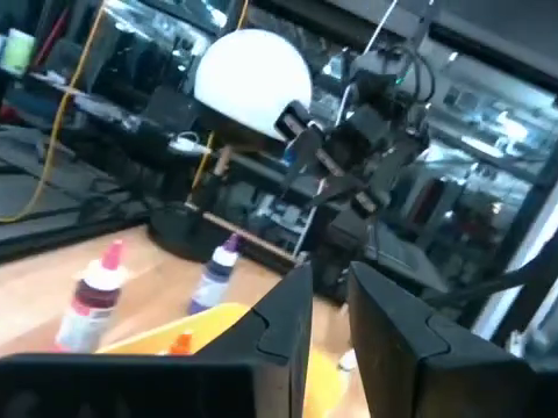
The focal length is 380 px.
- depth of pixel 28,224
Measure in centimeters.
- 228.9cm
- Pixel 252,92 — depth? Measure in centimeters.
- 61.5cm
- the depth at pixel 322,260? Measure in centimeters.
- 76.7cm
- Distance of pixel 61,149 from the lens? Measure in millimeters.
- 3587mm
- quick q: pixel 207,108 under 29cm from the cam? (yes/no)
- No
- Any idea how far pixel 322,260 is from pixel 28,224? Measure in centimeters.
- 218.8cm
